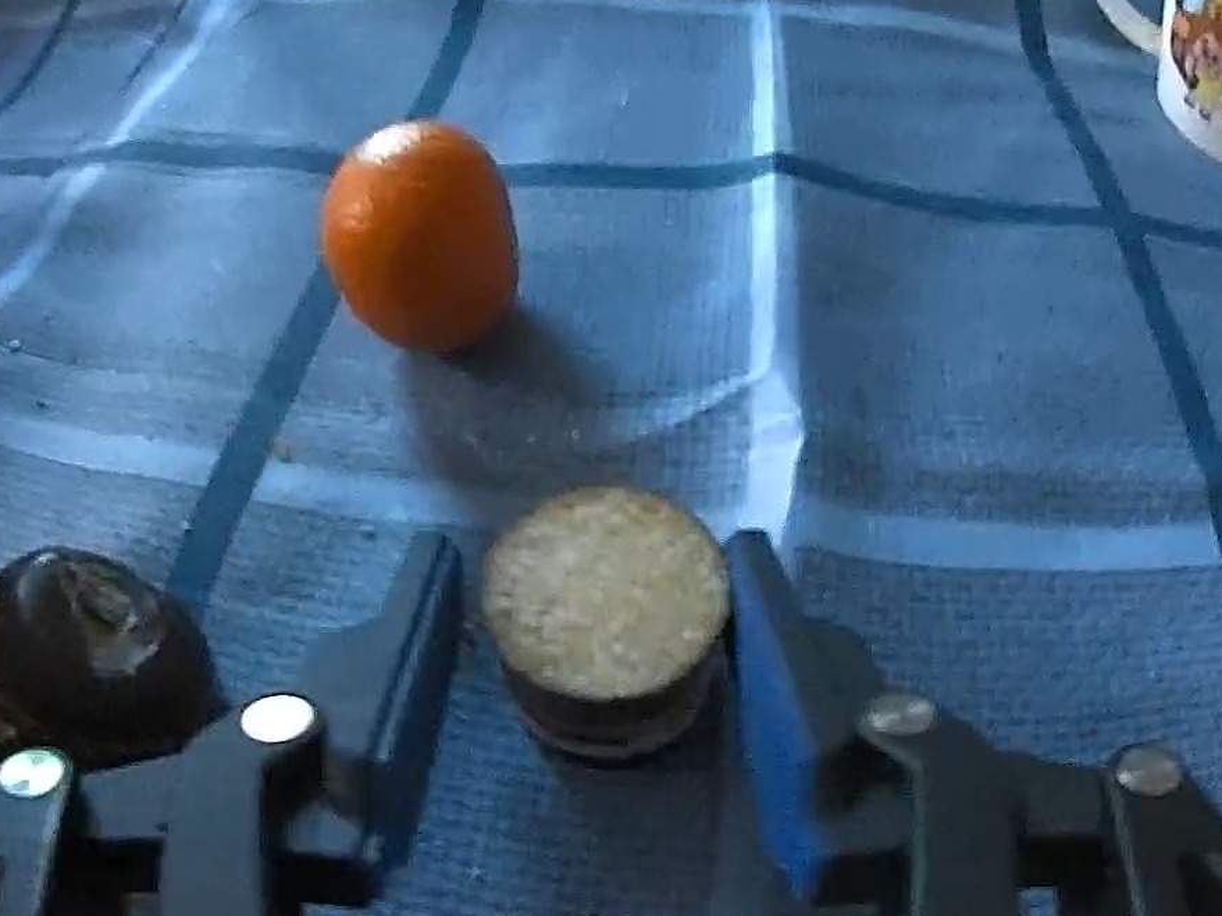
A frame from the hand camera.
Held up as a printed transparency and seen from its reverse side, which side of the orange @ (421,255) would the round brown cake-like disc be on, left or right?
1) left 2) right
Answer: 1
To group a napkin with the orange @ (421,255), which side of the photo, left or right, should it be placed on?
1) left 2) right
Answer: 1
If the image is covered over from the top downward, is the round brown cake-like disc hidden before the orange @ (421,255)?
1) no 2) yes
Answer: 1
